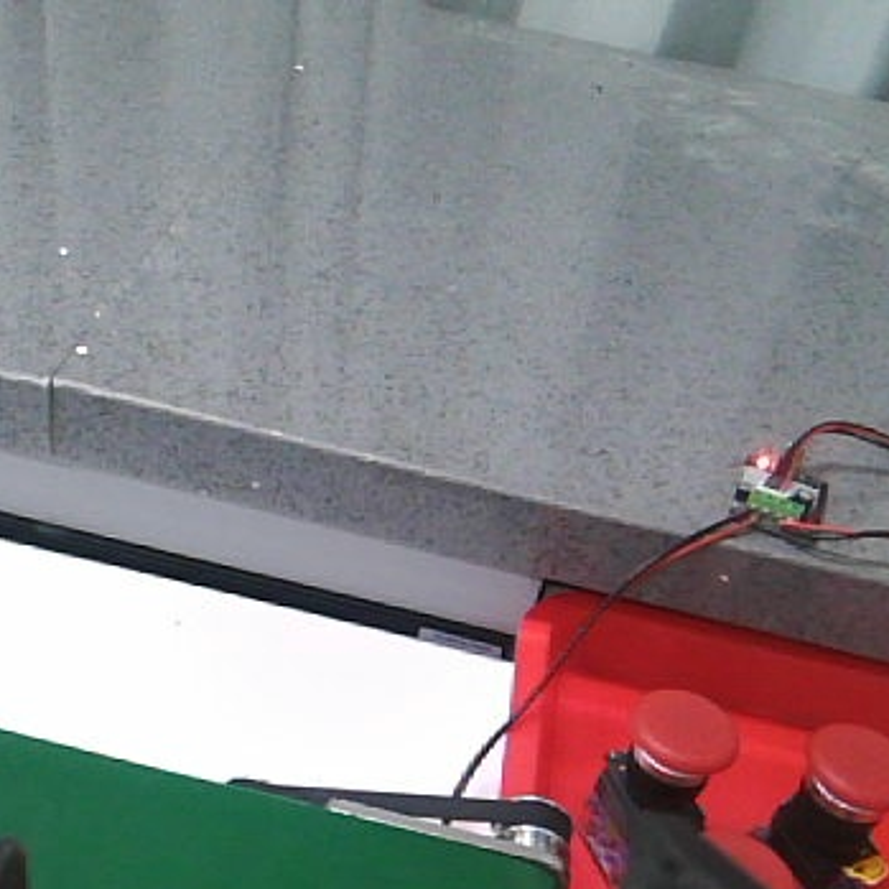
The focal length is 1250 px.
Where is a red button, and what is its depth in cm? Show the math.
Position in the image: (683, 732)
Edges: (635, 737), (737, 737)
Size in the image = 737 - 635 = 102 px
Physical size ≈ 3.5 cm
Depth = focal length × physical size / size in the image = 1250 × 3.5 / 102 = 42.9 cm
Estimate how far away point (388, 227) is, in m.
0.67
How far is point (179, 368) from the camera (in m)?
0.54
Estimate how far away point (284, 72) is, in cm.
83.0
